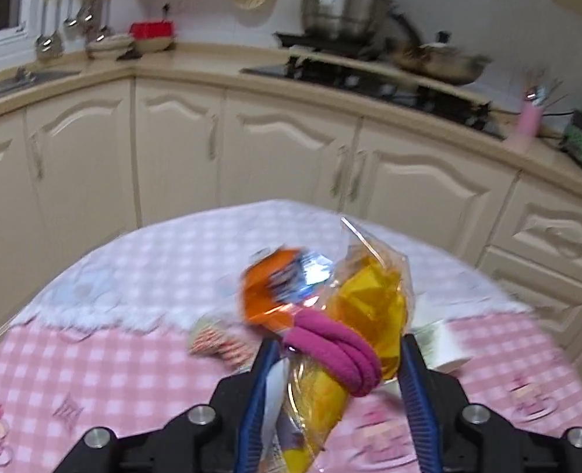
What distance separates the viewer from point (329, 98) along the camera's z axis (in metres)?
0.84

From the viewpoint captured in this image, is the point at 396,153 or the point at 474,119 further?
the point at 474,119

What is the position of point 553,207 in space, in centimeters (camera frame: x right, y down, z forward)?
(62.8, -8.1, 69.7)

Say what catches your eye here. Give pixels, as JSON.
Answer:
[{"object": "pink hair band", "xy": [334, 350]}]

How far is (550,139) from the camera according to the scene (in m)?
0.98

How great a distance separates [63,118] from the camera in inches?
34.92

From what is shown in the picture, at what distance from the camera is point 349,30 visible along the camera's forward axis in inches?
38.00

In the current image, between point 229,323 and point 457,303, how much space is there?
0.780ft

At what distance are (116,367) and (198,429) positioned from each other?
0.22m

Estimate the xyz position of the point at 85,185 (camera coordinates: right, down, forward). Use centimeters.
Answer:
(-70.1, -17.8, 106.4)

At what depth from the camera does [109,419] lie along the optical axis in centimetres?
21.0

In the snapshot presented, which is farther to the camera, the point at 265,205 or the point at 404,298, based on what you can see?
the point at 265,205

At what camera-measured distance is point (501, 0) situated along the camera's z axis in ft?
2.99

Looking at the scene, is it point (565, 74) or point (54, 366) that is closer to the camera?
point (54, 366)

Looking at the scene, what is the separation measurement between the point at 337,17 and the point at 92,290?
3.272 feet

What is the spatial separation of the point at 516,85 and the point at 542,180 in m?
0.60

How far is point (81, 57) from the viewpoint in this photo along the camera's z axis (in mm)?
1298

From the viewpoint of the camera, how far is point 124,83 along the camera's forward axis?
1059 mm
